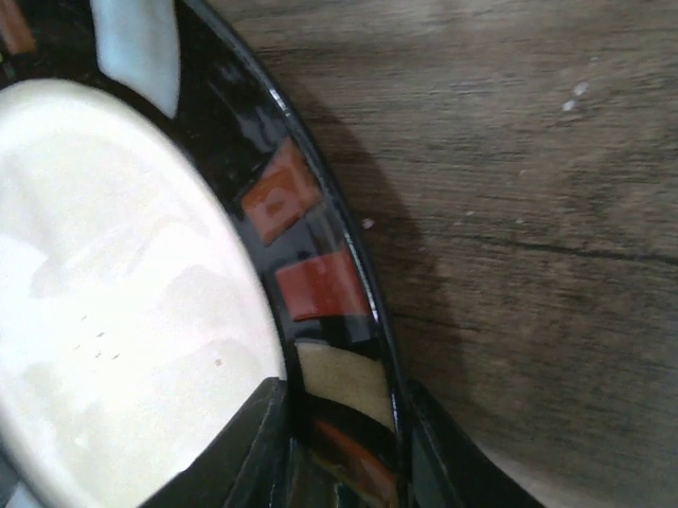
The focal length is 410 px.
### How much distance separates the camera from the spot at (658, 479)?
3.2 inches

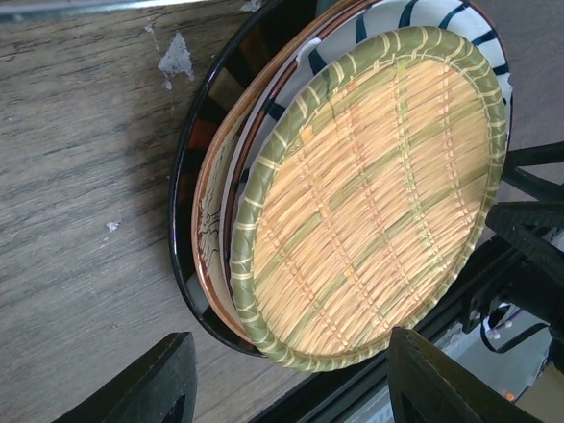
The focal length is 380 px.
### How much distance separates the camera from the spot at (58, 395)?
7.3 inches

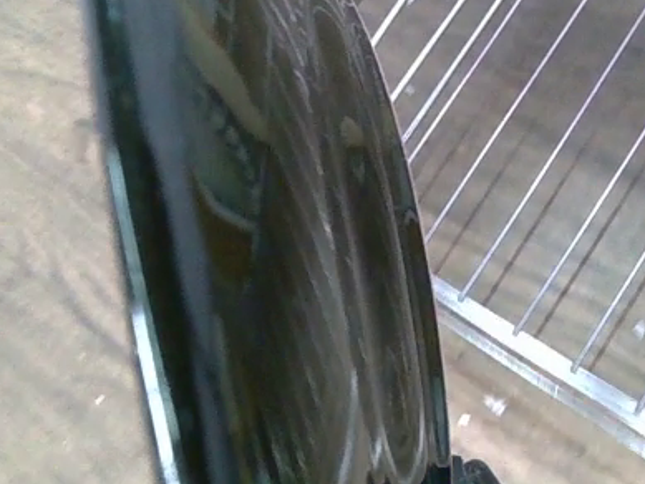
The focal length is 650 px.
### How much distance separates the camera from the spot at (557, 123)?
12.9 inches

